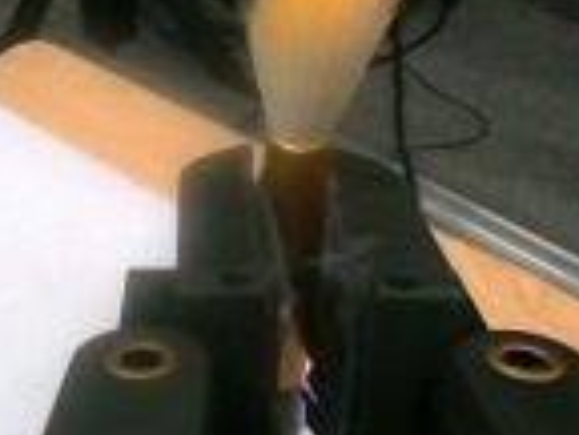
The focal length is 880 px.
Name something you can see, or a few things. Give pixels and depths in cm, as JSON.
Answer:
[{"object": "orange-tipped bristles", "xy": [323, 22], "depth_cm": 8.5}]

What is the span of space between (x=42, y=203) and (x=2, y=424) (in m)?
0.156

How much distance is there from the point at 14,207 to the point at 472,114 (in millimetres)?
1231

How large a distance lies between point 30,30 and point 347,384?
157.5 cm

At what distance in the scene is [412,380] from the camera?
0.081 meters

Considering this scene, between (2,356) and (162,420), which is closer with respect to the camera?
(162,420)

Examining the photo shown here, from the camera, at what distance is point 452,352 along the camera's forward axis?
7.6cm

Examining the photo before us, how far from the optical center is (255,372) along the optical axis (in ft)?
0.262

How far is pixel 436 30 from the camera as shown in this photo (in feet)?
5.922

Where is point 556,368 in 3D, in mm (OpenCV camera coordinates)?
(21, 12, 74)

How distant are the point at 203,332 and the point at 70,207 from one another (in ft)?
1.564

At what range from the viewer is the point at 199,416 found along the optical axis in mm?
66

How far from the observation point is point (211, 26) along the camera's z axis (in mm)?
1617

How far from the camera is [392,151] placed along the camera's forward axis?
155.7 centimetres

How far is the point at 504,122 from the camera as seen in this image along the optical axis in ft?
5.357

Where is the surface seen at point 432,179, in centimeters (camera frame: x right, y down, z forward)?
(23.7, -6.6, 151.9)
